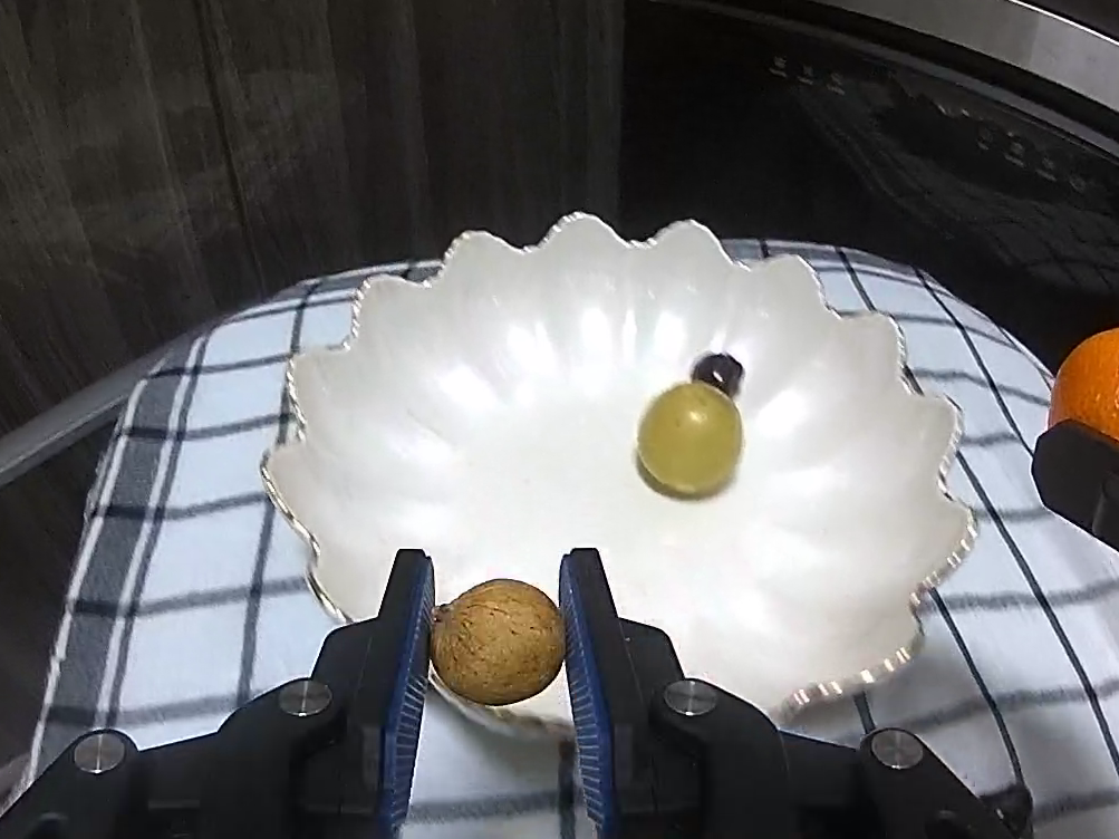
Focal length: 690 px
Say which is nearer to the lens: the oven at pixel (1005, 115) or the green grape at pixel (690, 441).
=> The green grape.
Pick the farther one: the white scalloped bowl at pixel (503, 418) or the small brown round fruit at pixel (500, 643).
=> The white scalloped bowl.
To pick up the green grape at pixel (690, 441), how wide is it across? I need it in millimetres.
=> ~46 millimetres.
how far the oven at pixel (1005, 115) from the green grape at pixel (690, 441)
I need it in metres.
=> ~0.382 metres.
